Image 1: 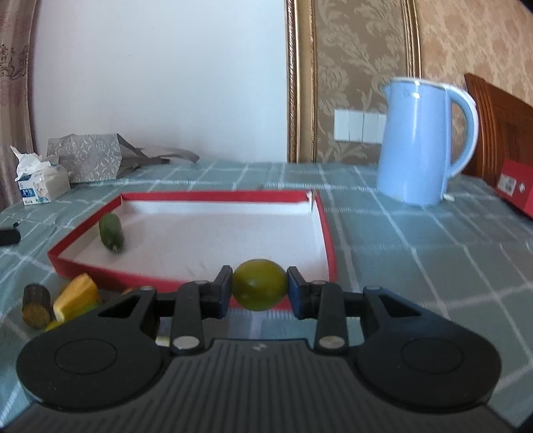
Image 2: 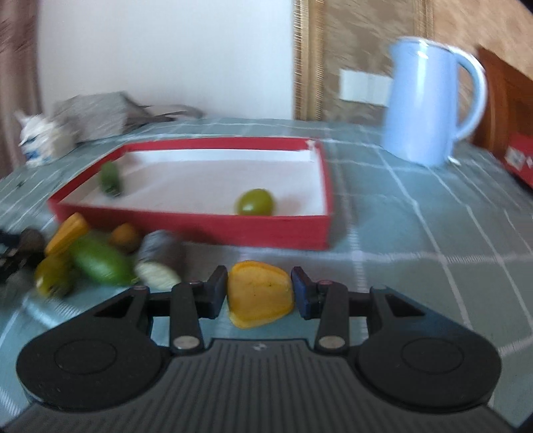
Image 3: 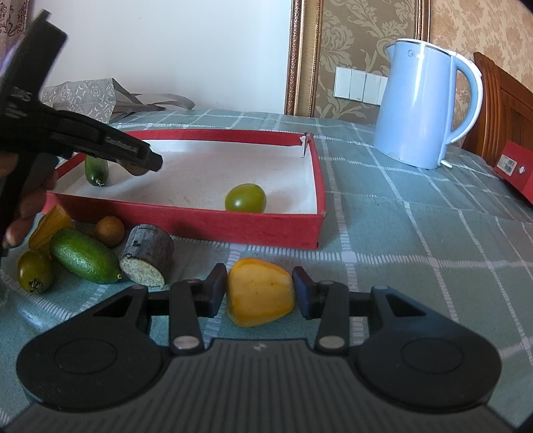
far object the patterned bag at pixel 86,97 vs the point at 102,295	patterned bag at pixel 86,97
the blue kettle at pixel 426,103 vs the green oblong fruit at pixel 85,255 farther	blue kettle
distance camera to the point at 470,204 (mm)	278
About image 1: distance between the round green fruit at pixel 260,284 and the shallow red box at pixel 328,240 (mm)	138
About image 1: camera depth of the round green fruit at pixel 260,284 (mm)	121
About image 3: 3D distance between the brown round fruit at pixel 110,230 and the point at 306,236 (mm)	156
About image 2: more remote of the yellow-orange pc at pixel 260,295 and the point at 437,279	point at 437,279
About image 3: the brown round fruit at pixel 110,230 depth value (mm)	176
